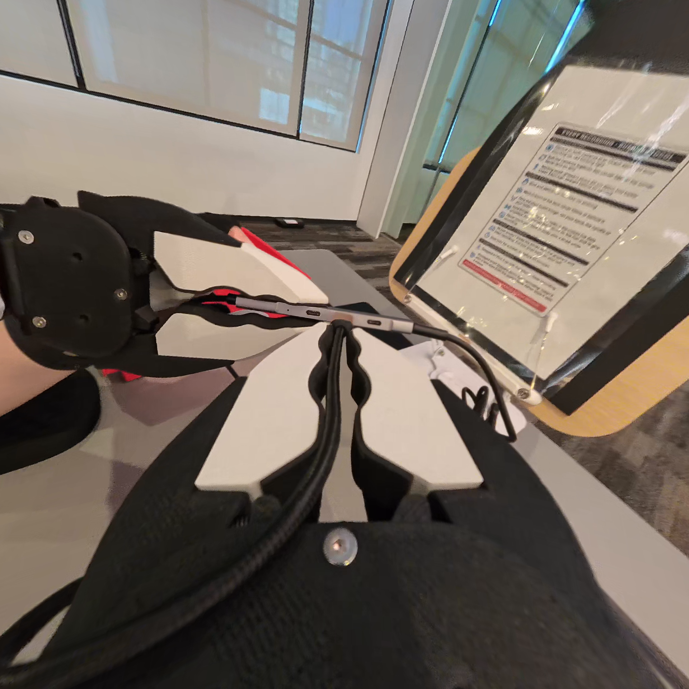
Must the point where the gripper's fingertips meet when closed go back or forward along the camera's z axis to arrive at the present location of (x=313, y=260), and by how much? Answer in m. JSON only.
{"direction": "forward", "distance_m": 0.629}

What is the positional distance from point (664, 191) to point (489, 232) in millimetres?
150

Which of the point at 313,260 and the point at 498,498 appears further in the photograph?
the point at 313,260

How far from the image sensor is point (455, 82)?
3.296 metres

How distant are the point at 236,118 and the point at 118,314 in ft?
9.827

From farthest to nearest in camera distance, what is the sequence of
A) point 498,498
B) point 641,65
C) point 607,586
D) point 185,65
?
point 185,65 → point 607,586 → point 641,65 → point 498,498

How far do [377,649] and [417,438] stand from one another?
42 mm

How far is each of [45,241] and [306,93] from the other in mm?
3255

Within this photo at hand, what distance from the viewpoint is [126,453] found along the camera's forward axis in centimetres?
30.4

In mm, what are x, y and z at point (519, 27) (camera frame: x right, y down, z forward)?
(2015, -3652, 3330)

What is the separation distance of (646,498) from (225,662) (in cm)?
207.0

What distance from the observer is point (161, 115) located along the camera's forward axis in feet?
6.819

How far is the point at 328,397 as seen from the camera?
10.6 centimetres

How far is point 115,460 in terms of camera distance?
29.6cm

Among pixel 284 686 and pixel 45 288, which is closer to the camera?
pixel 284 686

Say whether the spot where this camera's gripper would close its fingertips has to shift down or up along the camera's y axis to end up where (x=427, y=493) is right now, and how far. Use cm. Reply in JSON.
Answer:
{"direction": "down", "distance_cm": 3.9}

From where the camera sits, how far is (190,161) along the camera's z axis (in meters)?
2.330

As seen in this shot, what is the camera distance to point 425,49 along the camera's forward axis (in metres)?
2.529

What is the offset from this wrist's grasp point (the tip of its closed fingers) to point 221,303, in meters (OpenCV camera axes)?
(-0.073, -0.018, 0.030)

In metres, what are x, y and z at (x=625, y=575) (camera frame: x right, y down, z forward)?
(0.324, 0.267, 0.333)

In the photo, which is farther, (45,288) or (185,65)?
(185,65)

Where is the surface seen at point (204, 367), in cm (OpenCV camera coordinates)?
(-8.0, 1.3, 16.5)

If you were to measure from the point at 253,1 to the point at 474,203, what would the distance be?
2.893m

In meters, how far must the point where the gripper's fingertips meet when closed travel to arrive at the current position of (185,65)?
2.937

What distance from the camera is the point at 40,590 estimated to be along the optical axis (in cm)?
21.8

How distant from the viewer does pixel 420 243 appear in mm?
434

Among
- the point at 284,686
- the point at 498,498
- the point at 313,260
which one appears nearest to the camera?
the point at 284,686
